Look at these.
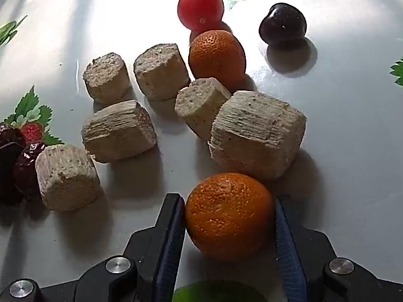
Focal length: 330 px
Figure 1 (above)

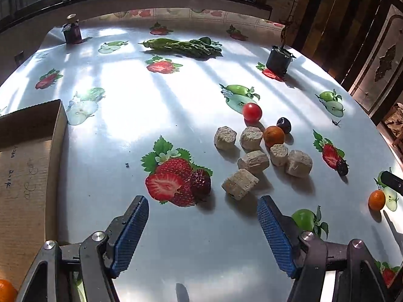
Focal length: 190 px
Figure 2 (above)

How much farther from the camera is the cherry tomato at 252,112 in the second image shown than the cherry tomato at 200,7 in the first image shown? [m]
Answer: 0.072 m
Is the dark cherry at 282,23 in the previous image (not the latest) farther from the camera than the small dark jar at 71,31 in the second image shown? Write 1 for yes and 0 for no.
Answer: 0
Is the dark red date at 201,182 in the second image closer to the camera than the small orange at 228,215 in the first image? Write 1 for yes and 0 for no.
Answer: 0
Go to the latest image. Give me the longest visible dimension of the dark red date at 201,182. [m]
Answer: Approx. 0.031 m
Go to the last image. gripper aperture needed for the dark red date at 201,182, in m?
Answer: Approx. 0.020 m
